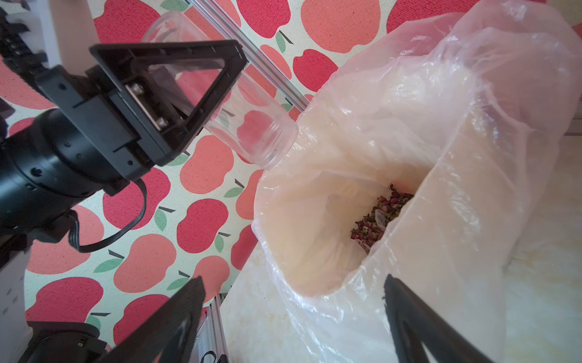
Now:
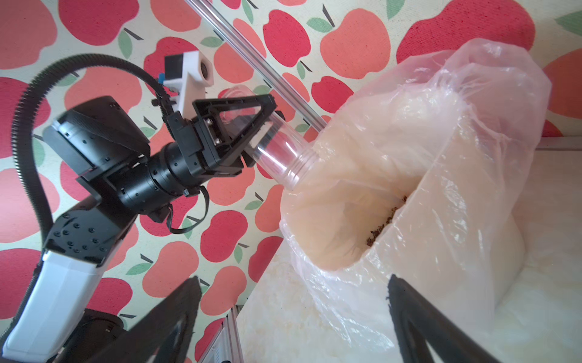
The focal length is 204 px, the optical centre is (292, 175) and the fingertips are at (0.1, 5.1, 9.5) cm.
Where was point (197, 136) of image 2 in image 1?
[121, 117]
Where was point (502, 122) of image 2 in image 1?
[523, 107]
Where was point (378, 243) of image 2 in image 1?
[364, 267]
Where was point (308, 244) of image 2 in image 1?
[282, 253]
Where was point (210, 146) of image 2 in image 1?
[150, 132]
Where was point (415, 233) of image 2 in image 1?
[411, 254]
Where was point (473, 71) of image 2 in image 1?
[490, 38]
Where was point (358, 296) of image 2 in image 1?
[339, 330]
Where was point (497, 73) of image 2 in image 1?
[521, 41]
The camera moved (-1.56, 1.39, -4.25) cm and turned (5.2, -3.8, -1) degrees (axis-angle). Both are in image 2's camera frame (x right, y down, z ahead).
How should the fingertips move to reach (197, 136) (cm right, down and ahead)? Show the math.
Same point in image 1: (121, 117)
Lens distortion: small
With the camera's turn undone = (121, 117) rotated by (-5.2, 3.8, 1) degrees = (147, 136)
Shift in x = 147 - 197 = -50 px
Pixels from centre = 147 - 292 = -145 px
Depth = (focal length · move right - pixels from centre · move ahead) / shift = (204 · (-1.56) - (-145) · (-4.25)) / (-50) = (-318.24 - 616.25) / (-50) = -934.49 / (-50) = 18.7 cm
Right of the camera ≈ -8.7 cm
Down from the camera ≈ -3.3 cm
Offset = (right, down, depth) - fingertips = (-8.7, -3.3, 18.7) - (0.1, 5.1, 9.5) = (-8.8, -8.4, 9.2) cm
Is that point where the fingertips would close? no
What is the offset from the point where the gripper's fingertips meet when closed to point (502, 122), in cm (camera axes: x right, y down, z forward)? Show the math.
Same point in image 1: (523, 107)
Lens distortion: small
With the camera's turn undone = (523, 107) rotated by (-5.2, 3.8, 1) degrees = (551, 127)
Shift in x = 551 - 502 = 49 px
Pixels from centre = 551 - 292 = 259 px
Depth = (focal length · move right - pixels from centre · move ahead) / shift = (204 · (-1.56) - 259 · (-4.25)) / 49 = (-318.24 - (-1100.75)) / 49 = 782.51 / 49 = 16.0 cm
Right of the camera ≈ 16.6 cm
Down from the camera ≈ -3.9 cm
Offset = (right, down, depth) - fingertips = (16.6, -3.9, 16.0) - (0.1, 5.1, 9.5) = (16.5, -9.0, 6.5) cm
Is that point where the fingertips would close? no
